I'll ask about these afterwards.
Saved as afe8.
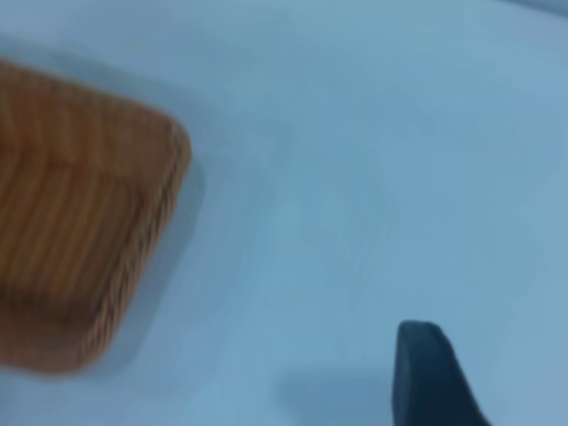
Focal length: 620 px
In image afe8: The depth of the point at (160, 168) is 45.0 cm.
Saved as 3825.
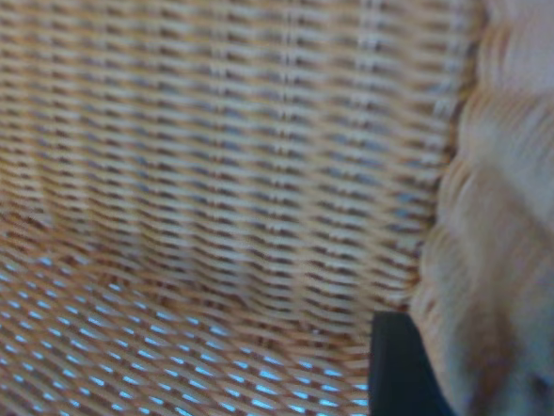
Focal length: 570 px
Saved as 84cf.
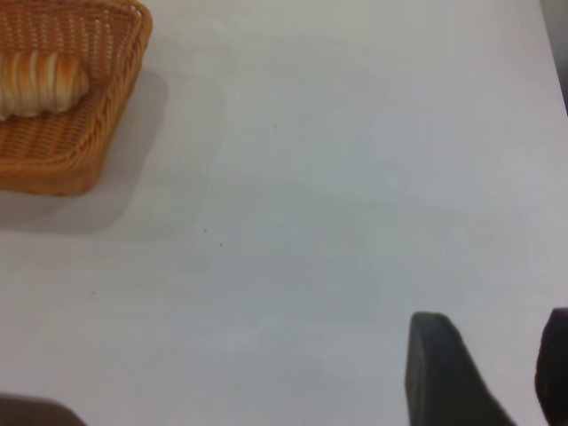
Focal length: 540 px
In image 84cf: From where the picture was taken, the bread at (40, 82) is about 49.1 cm away.
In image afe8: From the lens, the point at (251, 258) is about 50.6 cm away.
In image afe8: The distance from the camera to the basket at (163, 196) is 43.5 cm.
